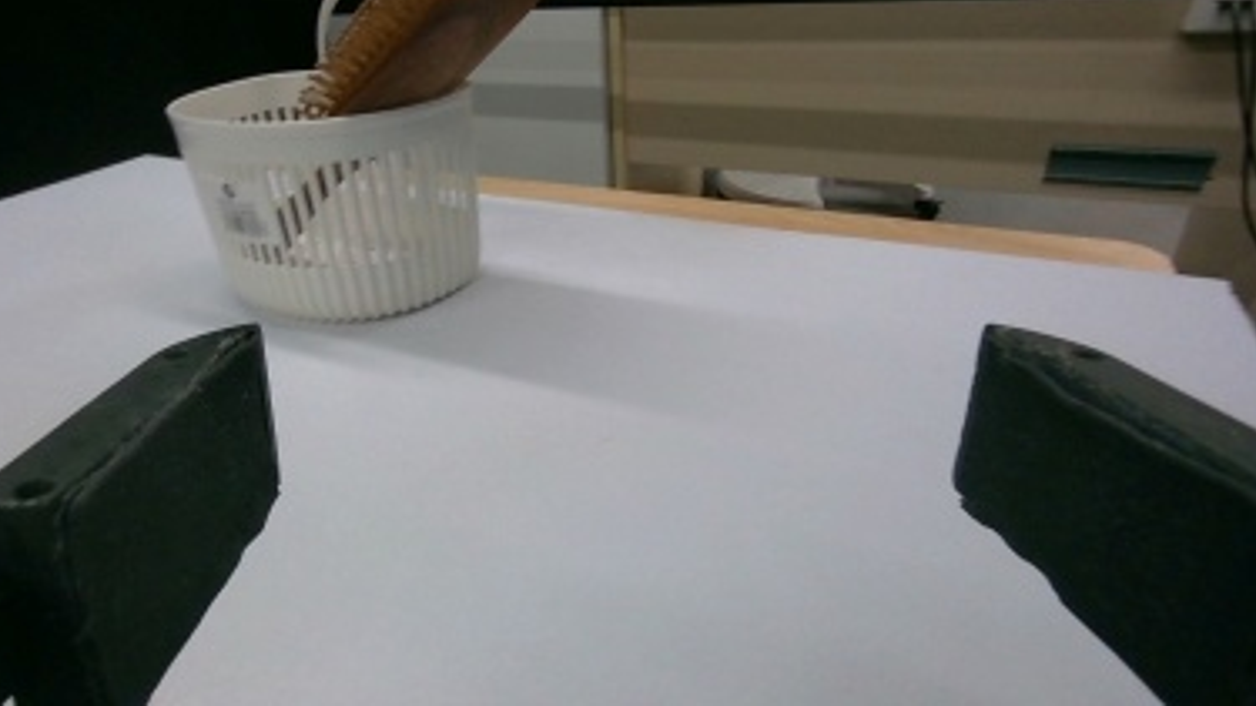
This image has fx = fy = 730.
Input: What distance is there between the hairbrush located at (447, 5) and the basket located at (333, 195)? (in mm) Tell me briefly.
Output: roughly 98mm
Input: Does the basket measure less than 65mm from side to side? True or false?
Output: false
